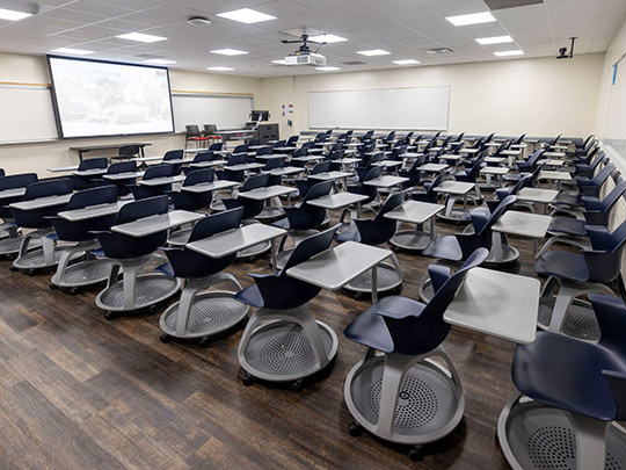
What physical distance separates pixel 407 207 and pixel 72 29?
6847mm

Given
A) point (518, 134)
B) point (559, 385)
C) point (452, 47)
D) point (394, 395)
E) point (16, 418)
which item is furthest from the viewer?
point (518, 134)

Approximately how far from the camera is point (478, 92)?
1183cm

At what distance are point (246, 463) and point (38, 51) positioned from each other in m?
10.9

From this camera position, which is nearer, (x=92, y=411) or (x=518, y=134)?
(x=92, y=411)

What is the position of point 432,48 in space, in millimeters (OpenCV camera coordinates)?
(2848, -4400, 9065)

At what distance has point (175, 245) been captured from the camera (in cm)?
418

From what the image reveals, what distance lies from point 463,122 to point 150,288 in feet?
37.3

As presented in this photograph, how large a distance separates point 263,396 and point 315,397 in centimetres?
32

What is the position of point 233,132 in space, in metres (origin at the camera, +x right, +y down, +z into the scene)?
(-2.85, -3.72, 14.43)

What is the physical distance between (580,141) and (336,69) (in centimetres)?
777

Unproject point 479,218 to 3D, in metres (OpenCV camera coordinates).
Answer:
(1.39, -0.13, 3.17)

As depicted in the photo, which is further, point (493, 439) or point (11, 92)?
point (11, 92)

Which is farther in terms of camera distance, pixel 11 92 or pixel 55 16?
pixel 11 92

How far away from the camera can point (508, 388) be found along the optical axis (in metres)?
2.35

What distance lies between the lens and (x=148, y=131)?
1227 cm

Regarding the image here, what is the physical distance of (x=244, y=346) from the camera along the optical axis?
2.63 metres

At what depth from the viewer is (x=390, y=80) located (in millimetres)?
13501

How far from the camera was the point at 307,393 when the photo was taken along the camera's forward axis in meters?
2.39

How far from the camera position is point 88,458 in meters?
2.01

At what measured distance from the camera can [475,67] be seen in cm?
1173

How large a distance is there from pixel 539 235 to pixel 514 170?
7655mm

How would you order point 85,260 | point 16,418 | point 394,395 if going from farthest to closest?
point 85,260
point 16,418
point 394,395
